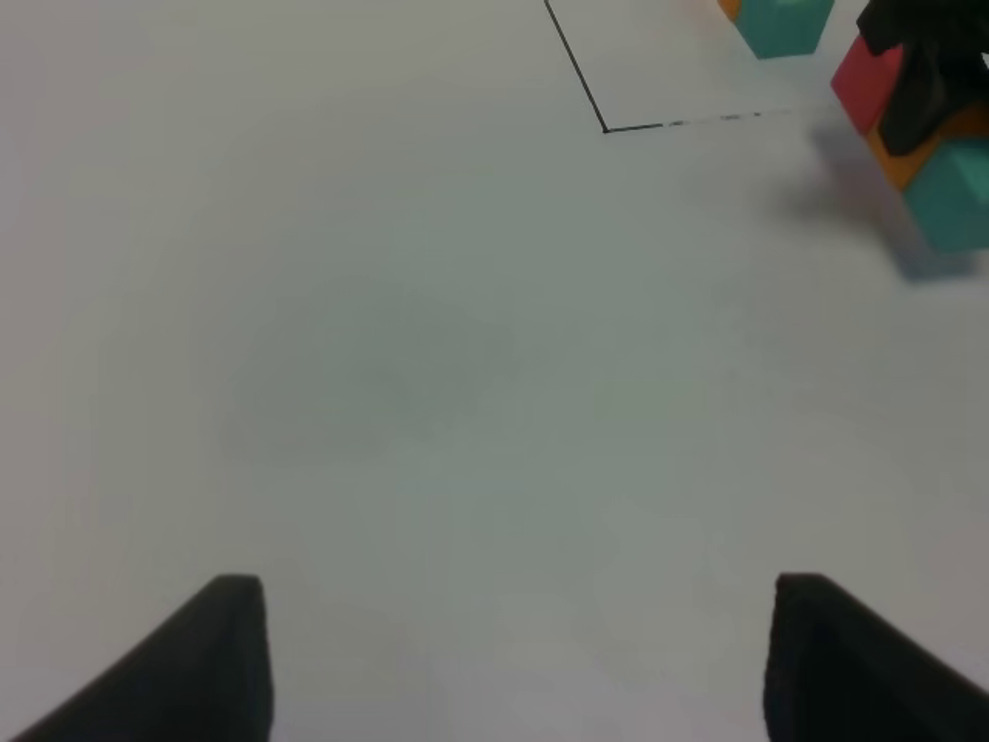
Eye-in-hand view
Measured from the fingertips, the red block at [863, 81] is 16.8in away.
The gap from the gripper tips to the teal block at [946, 194] is around 15.1in.
The sideways correction needed to align the end effector with the orange block at [966, 127] is 8.2in to the right.
The z-distance from the camera to the orange block at [966, 127] is 16.8in.
